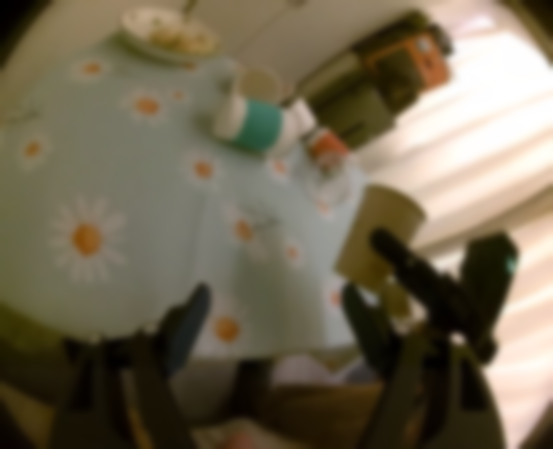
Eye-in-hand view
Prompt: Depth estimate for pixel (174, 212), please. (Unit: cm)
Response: I'd estimate 16.8 cm.

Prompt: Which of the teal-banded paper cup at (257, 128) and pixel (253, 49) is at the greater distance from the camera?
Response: Pixel (253, 49), I'd say.

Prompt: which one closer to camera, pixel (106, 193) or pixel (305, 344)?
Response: The closer one is pixel (106, 193).

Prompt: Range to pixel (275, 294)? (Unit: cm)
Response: About 21.8 cm from the camera.

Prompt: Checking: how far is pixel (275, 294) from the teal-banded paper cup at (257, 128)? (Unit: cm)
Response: The distance is about 18.3 cm.

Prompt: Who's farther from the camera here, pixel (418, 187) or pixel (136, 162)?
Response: Looks like pixel (418, 187).

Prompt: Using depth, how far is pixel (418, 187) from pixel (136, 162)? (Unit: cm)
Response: Estimated: 119.6 cm.

